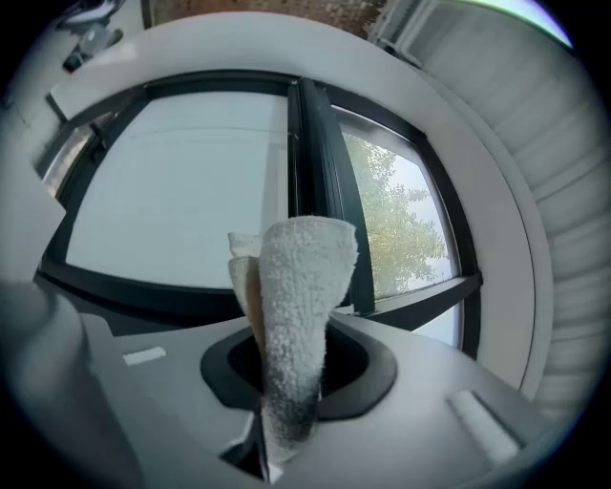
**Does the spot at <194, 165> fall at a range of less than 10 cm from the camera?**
No

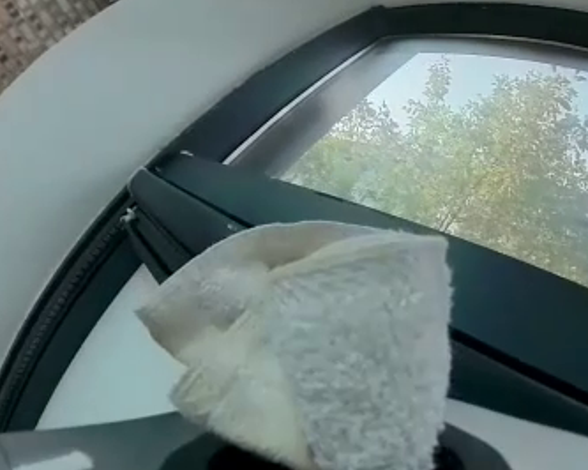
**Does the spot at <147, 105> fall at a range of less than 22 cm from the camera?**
No

